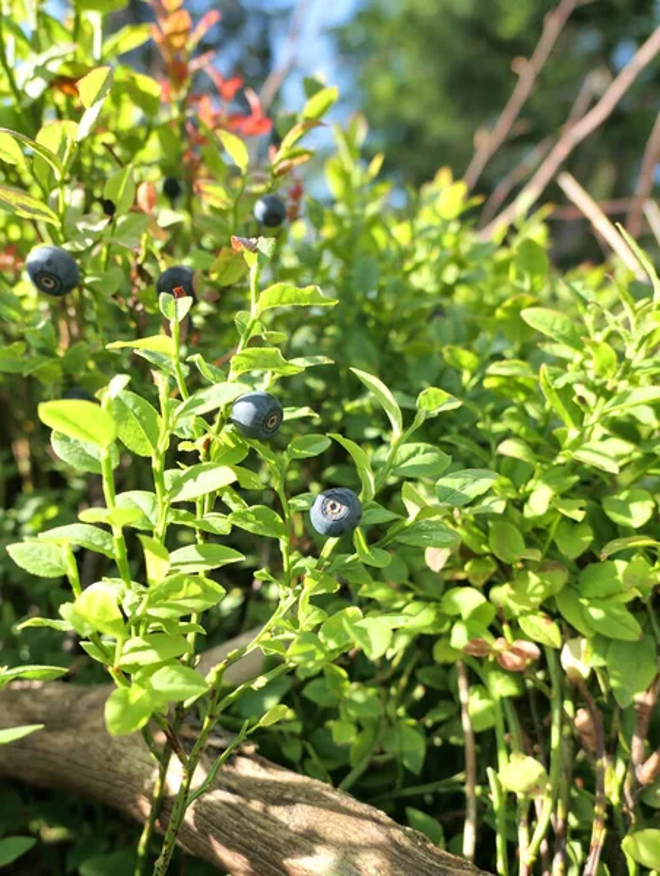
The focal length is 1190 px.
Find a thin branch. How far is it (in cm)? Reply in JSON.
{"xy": [469, 764], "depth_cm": 22.6}
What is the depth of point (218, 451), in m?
0.192
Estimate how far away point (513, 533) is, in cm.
22.0
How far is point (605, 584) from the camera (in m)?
0.215
